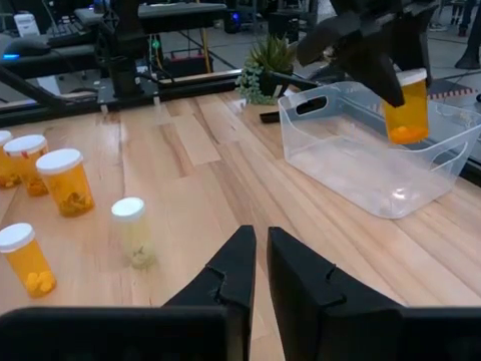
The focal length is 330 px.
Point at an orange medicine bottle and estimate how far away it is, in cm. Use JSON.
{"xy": [407, 108], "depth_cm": 33.1}
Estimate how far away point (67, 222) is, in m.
0.366
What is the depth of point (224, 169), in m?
0.445
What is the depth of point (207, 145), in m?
0.514
